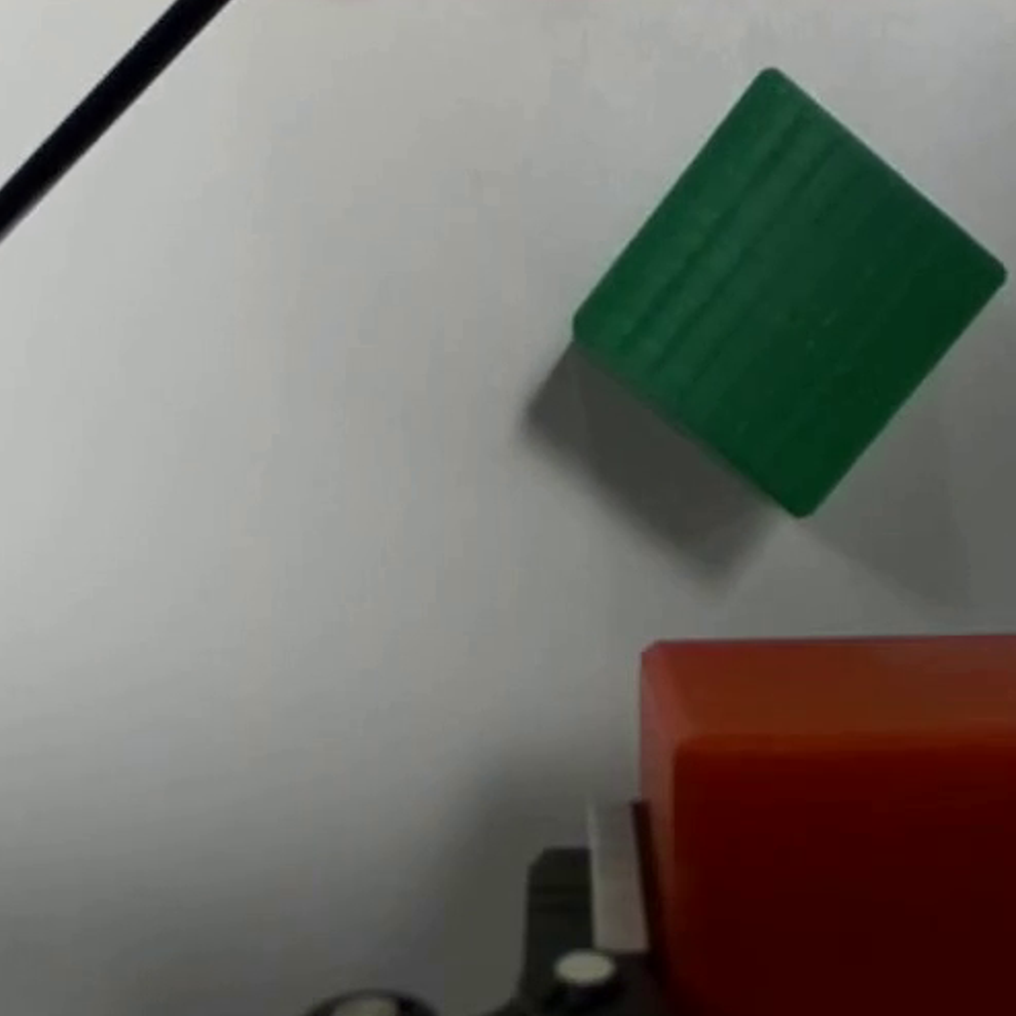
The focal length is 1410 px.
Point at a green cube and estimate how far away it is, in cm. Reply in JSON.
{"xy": [792, 293], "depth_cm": 21.8}
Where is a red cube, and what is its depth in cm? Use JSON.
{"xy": [938, 905], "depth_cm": 13.0}
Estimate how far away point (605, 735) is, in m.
0.283
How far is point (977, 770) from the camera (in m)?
0.127
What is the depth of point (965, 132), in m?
0.260
